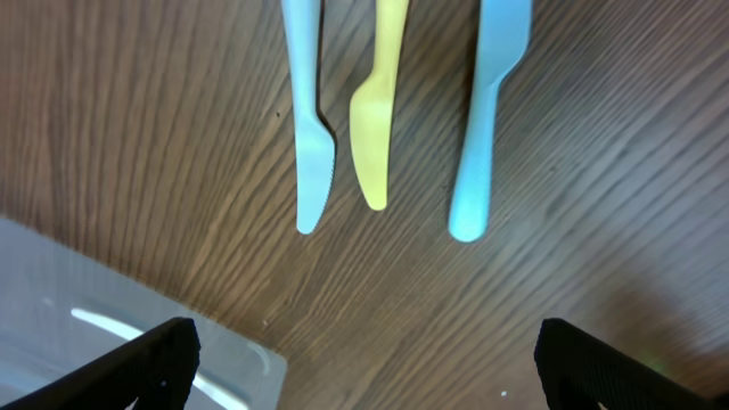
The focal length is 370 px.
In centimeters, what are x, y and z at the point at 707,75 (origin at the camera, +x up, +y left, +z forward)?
(5.9, -16.1, 17.0)

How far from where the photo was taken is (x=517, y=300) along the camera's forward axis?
9.77 inches

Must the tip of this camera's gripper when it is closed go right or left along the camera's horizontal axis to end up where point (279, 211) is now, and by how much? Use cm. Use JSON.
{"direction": "left", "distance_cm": 5.3}

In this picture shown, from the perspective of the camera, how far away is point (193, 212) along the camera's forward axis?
0.252 meters

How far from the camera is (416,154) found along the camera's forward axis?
0.209 metres

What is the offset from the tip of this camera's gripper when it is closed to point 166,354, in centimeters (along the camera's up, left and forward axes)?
(0.1, 4.3, -1.3)

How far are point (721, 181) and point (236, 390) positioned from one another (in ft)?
1.281

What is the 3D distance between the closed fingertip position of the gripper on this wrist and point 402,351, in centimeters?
21.2

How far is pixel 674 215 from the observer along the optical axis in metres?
0.204

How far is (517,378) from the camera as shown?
0.934 feet

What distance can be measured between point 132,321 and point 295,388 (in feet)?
0.503

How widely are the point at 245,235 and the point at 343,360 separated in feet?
0.442

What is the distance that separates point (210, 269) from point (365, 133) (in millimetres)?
162

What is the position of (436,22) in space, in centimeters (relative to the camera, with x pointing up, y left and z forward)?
(8.7, -3.6, 17.6)

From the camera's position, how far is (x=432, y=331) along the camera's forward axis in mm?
274

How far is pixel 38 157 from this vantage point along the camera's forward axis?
9.78 inches

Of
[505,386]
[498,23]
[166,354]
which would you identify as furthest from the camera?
[505,386]

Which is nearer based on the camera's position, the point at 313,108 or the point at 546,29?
the point at 546,29

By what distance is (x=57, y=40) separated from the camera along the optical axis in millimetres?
207

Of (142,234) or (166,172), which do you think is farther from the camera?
(142,234)

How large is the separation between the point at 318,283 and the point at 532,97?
0.180m

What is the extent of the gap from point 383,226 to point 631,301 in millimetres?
167

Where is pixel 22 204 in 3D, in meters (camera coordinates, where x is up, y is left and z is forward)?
(-0.001, 0.251, 0.271)

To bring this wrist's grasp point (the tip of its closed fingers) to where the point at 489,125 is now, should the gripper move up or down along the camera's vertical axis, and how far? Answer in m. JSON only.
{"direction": "up", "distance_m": 0.075}

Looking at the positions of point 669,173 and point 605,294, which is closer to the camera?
point 669,173

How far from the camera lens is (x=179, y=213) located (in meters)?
0.254

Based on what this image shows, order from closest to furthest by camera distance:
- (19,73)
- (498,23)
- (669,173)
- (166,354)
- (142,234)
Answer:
(166,354), (498,23), (669,173), (19,73), (142,234)
